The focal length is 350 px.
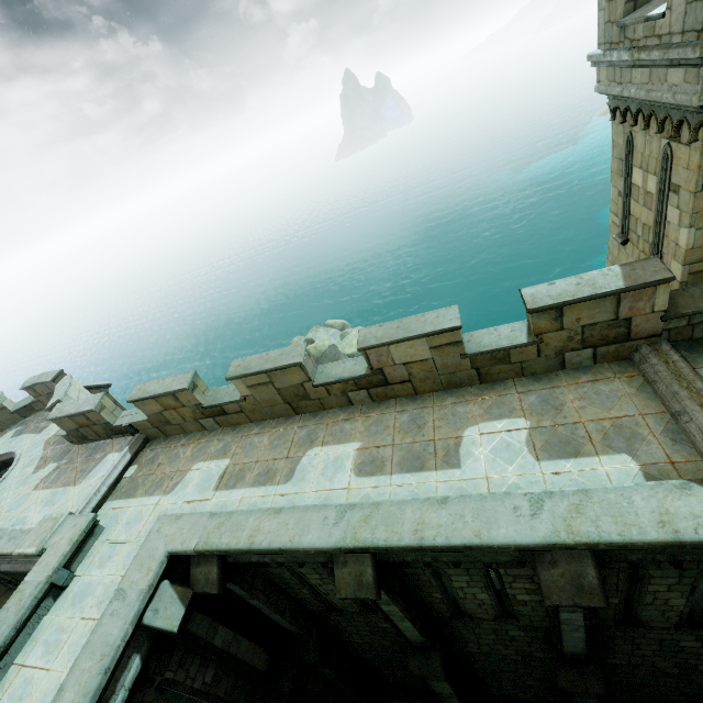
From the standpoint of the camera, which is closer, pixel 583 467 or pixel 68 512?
pixel 583 467

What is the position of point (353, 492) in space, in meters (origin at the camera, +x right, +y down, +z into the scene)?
(0.03, 2.92, 7.27)

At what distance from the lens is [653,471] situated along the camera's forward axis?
548 cm

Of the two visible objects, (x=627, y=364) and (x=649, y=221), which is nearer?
(x=627, y=364)

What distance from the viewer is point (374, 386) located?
345 inches

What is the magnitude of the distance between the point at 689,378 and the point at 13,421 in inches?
975

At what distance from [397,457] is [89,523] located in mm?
8030

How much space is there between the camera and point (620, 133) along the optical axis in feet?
27.3

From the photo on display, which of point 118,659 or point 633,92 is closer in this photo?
point 118,659

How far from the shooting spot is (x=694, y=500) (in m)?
4.54

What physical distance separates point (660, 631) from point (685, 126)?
371 inches

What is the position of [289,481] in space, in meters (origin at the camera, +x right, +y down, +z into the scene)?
(-1.44, 3.01, 8.14)

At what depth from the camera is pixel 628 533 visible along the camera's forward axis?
4531 mm

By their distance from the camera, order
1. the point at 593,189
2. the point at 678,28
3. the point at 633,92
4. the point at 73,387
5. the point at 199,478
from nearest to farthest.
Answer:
the point at 678,28 → the point at 633,92 → the point at 199,478 → the point at 73,387 → the point at 593,189

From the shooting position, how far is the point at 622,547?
4.52 m

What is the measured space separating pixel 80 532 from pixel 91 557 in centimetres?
68

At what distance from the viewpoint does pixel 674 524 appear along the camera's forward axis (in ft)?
14.5

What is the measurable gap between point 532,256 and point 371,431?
61928 mm

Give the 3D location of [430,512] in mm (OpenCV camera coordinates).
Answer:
(1279, 2620, 5723)

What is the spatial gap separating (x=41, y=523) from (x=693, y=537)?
45.1 feet

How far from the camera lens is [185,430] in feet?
36.8

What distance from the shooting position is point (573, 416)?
22.0 ft

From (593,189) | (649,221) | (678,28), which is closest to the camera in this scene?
(678,28)
